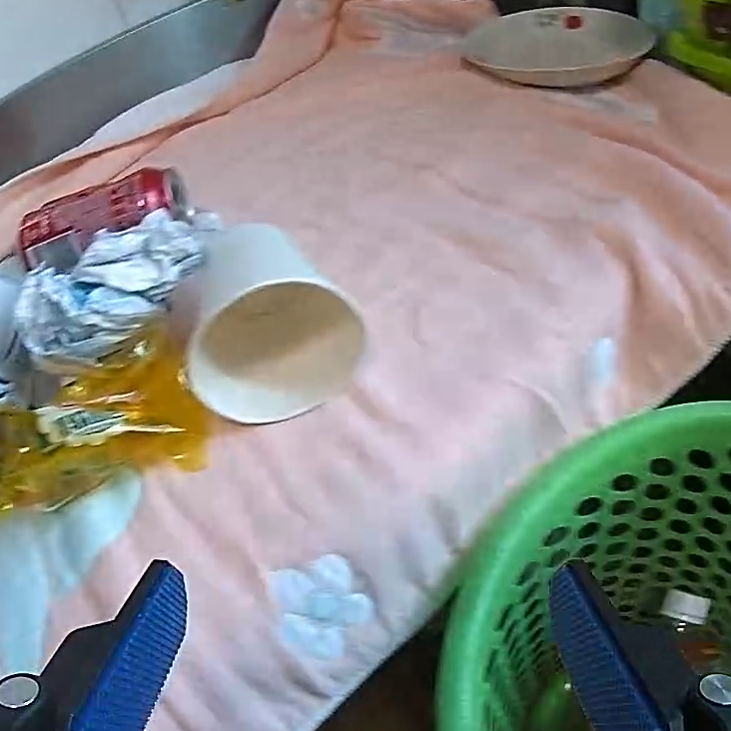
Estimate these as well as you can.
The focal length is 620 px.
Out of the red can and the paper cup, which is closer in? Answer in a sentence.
That would be the paper cup.
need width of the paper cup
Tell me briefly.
roughly 3.2 inches
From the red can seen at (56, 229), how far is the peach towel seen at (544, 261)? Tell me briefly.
Just about 11.3 inches.
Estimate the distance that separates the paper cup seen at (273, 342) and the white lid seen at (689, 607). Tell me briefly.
11.1 inches or so.
